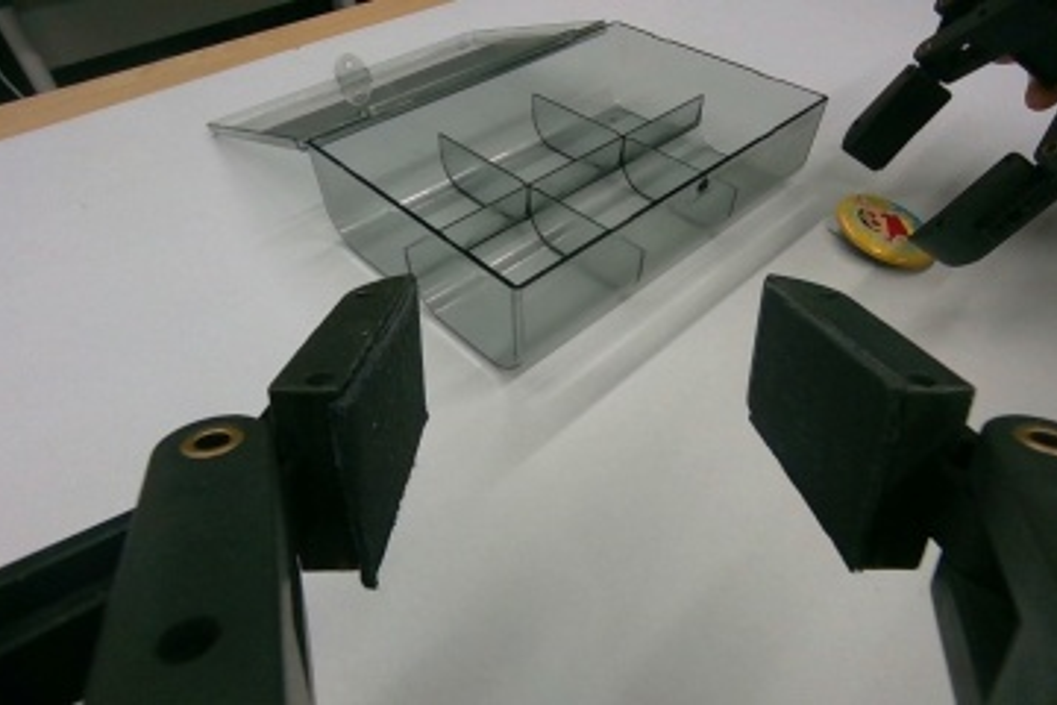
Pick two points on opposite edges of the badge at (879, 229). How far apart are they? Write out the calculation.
Real size ~ 4.4 cm
Endpoints: (839, 202), (929, 263)
Size in the image = sqrt((929 - 839)**2 + (263 - 202)**2) = 109 px
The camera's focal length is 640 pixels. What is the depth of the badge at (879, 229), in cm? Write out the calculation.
Depth = focal length * real size / size in the image = 640 * 4.4 / 109 = 25.8 cm
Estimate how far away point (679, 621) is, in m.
0.165
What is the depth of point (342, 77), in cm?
38.8
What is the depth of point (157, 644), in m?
0.050
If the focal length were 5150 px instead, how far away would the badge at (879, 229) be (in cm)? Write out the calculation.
Depth = focal length * real size / size in the image = 5150 * 4.4 / 109 = 207.9 cm
